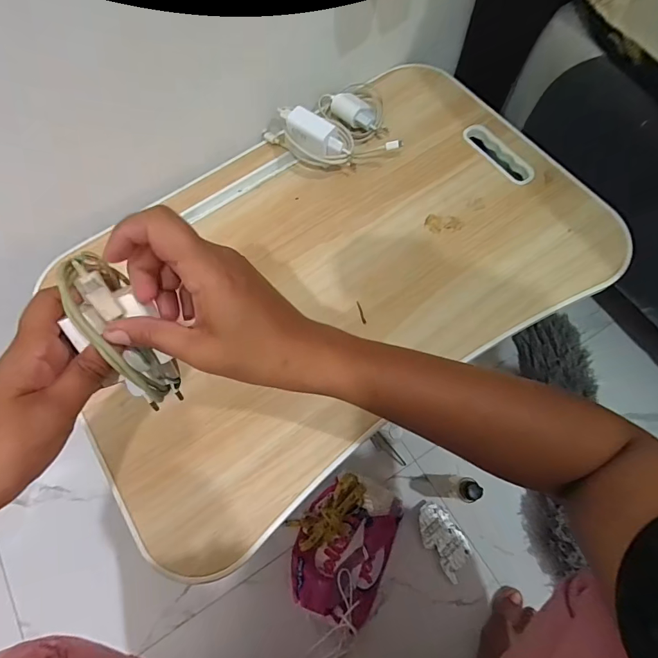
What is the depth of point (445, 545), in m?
0.55
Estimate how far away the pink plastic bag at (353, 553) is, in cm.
53.6
